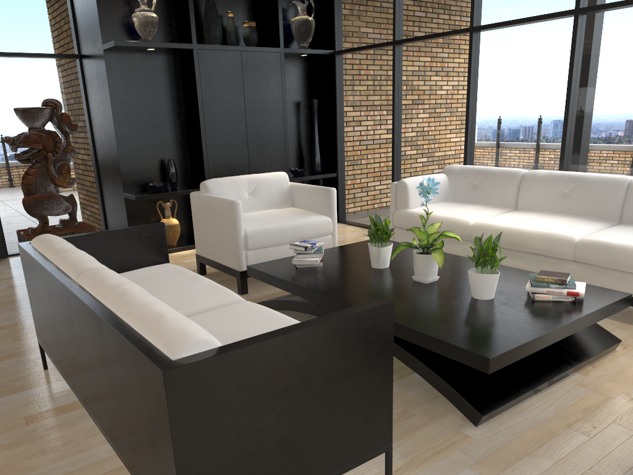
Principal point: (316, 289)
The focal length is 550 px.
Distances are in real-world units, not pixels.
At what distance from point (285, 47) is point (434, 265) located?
4.29 meters

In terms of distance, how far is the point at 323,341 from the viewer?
168 cm

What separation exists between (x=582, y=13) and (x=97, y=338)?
4.28 meters

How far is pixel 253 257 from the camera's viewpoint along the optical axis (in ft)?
14.1

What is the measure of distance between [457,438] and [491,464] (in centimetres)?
21

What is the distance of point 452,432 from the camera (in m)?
2.40

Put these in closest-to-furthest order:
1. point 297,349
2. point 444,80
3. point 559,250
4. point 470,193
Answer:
point 297,349 < point 559,250 < point 470,193 < point 444,80

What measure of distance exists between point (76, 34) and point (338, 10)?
9.53 feet

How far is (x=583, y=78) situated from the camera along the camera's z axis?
14.1 ft

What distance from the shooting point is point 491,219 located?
426 centimetres

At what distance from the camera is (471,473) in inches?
83.6

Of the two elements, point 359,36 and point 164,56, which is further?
point 359,36

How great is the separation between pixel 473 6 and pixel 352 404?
4.40 metres

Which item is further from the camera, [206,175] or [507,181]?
[206,175]

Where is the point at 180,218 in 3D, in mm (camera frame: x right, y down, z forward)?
(-1522, -798, 6122)

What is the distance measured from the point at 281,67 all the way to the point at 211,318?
14.7 ft

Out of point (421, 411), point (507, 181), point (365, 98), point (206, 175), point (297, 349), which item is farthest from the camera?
point (365, 98)

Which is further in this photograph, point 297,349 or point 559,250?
point 559,250

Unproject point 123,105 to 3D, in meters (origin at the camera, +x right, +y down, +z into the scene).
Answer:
(-1.94, -1.85, 5.49)

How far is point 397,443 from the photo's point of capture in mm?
2329

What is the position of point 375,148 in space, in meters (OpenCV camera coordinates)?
(0.68, -1.64, 6.31)

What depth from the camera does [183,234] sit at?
619 centimetres

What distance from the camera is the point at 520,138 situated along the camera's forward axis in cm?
483
